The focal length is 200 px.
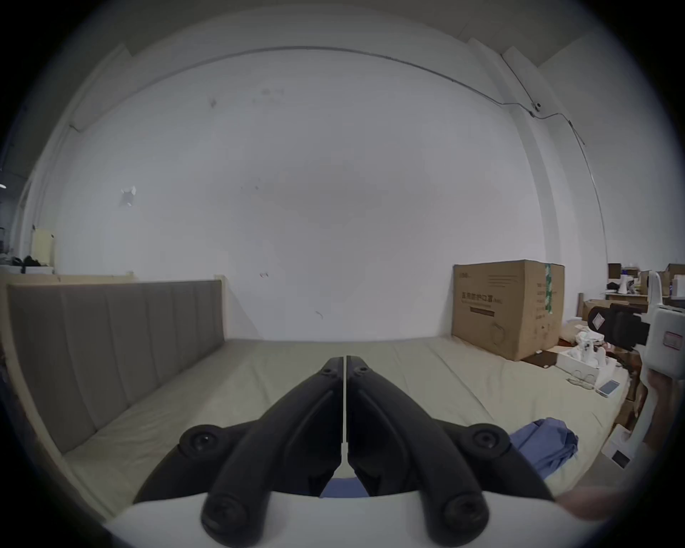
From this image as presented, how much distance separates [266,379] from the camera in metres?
0.660

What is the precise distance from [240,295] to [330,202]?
79.0cm

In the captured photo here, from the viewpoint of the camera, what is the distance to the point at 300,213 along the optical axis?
117.4 centimetres

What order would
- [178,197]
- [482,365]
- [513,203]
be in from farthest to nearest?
[513,203] → [178,197] → [482,365]

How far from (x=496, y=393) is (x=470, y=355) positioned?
1.280 feet

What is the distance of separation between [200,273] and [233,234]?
334 mm

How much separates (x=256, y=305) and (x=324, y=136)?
3.959ft

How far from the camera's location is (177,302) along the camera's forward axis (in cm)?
62.1

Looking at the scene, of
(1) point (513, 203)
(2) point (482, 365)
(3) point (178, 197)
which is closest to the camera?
(2) point (482, 365)

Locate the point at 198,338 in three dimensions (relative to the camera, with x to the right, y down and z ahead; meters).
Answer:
(-0.659, 0.292, 0.747)

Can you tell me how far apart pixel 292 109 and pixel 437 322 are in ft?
6.182

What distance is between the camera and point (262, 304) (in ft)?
3.743

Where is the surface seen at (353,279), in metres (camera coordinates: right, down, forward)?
(0.063, 0.030, 1.214)

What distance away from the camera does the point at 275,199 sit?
1155mm

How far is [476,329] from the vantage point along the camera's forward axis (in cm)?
104.0

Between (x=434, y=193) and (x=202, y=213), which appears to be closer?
(x=202, y=213)

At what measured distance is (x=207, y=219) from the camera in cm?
109.8

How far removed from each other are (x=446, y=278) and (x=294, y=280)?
1.011m

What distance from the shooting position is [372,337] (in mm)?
1221

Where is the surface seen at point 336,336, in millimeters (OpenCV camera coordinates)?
(-35, 372, 1194)

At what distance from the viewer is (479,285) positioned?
3.421ft

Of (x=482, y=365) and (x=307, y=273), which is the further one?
(x=307, y=273)
